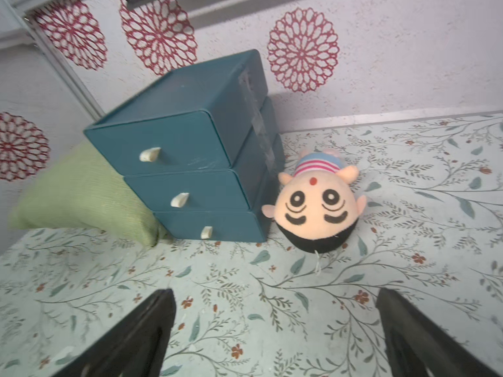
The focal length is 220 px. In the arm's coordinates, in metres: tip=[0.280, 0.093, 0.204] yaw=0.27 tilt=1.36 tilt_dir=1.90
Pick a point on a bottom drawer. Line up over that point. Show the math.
Bottom drawer: at (244, 227)
Going straight down, the gripper lands: below the picture
Offset right in the picture ≈ -0.093 m
Offset up in the picture ≈ 0.178 m
Picture right, in the arm's axes = (cos(yaw), sin(yaw)) = (cos(0.27), sin(0.27)) = (0.964, 0.267)
Picture up, in the arm's axes = (-sin(yaw), cos(yaw)) = (-0.267, 0.964)
Move = offset right × picture right + offset up × picture up = -0.093 × (0.964, 0.267) + 0.178 × (-0.267, 0.964) = (-0.137, 0.147) m
Goal = tip + move = (0.280, 0.093) + (-0.137, 0.147) = (0.143, 0.240) m
Length of the move = √((-0.137)² + 0.147²) = 0.201 m
Already lined up (within 0.02 m)? 0.201 ≥ 0.02, so no
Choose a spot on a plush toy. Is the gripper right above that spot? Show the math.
Plush toy: at (318, 209)
Going straight down, the gripper lands: below the picture
Offset right in the picture ≈ 0.024 m
Offset up in the picture ≈ 0.151 m
Picture right, in the arm's axes = (cos(yaw), sin(yaw)) = (cos(0.27), sin(0.27)) = (0.964, 0.267)
Picture up, in the arm's axes = (-sin(yaw), cos(yaw)) = (-0.267, 0.964)
Move = offset right × picture right + offset up × picture up = 0.024 × (0.964, 0.267) + 0.151 × (-0.267, 0.964) = (-0.017, 0.152) m
Goal = tip + move = (0.280, 0.093) + (-0.017, 0.152) = (0.263, 0.245) m
Length of the move = √((-0.017)² + 0.152²) = 0.153 m
Lined up (within 0.02 m)? 0.153 ≥ 0.02, so no
